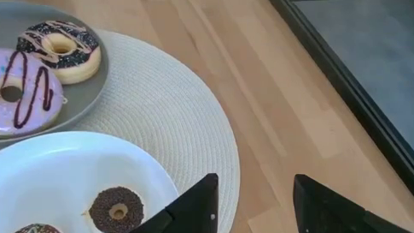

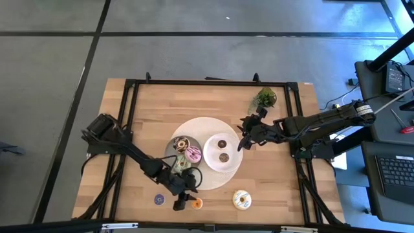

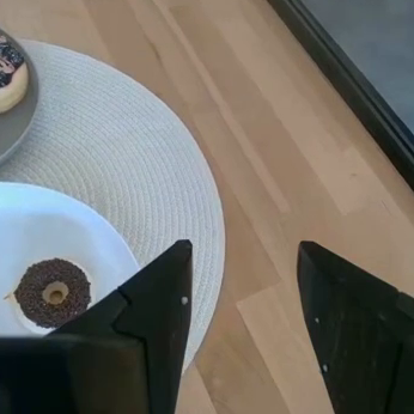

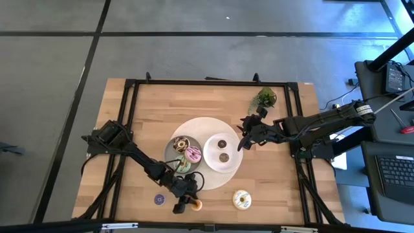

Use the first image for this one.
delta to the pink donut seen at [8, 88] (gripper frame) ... left 8.6 inches / up 0.5 inches / forward 6.4 inches
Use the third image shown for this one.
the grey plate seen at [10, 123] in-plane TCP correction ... left 6.9 inches / up 0.1 inches
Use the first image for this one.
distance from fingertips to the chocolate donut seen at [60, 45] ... 12.3 inches
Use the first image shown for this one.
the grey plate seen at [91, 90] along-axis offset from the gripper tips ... 8.5 inches
